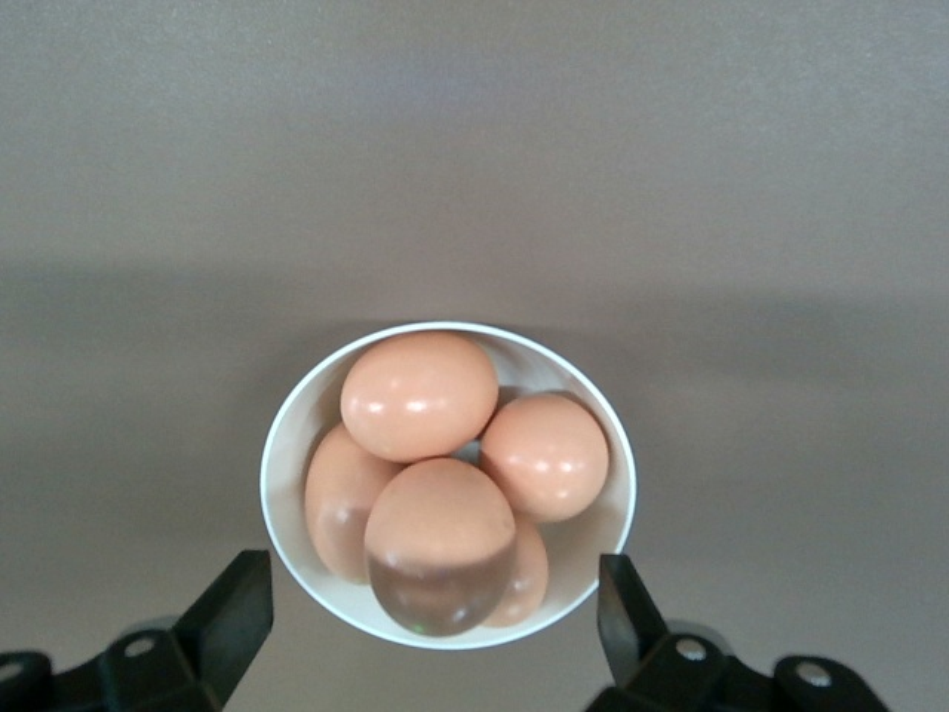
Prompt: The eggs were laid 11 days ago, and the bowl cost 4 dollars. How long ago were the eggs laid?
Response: 11 days ago

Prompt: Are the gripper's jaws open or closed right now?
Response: They're open.

Prompt: Looking through the gripper camera, what's the vertical distance between the gripper's aim line and the bowl at 292,430? Give it in millimetres. Answer in JSON. Positive means down.
Response: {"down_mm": -34}

Prompt: By how much, and which way, is the bowl at 292,430 off to the side of the gripper? Give it in millimetres. Answer in JSON. Count right as positive.
Response: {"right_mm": -49}

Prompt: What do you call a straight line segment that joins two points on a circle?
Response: It is called a chord.

Prompt: Is the top egg at 441,542 less than 27 mm away from the gripper tips or not? Answer in JSON.
Response: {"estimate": true}

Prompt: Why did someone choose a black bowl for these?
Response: The bowl is actually white, not black.

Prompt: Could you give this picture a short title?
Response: Brown eggs in a white bowl

